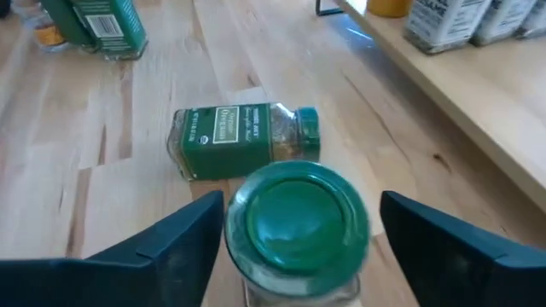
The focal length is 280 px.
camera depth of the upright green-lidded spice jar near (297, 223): 9 cm
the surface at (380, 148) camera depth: 24 cm
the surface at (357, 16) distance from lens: 30 cm
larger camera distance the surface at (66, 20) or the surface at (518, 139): the surface at (66, 20)
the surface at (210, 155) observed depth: 19 cm
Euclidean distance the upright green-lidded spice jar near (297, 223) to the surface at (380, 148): 17 cm
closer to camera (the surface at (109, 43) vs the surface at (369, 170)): the surface at (369, 170)
